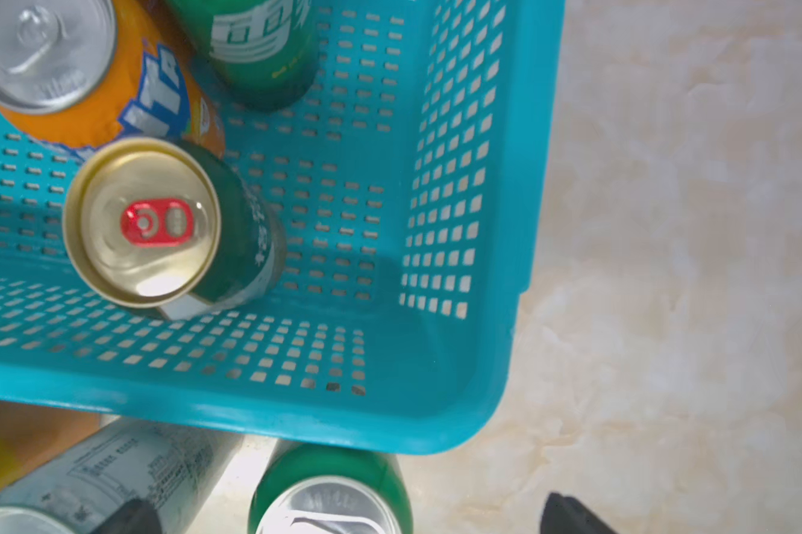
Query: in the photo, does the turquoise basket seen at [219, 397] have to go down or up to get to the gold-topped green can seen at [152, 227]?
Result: up
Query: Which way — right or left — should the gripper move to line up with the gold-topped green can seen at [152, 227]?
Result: left
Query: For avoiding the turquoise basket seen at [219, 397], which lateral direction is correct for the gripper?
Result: right
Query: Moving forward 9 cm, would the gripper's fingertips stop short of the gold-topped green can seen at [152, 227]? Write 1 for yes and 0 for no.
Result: 0
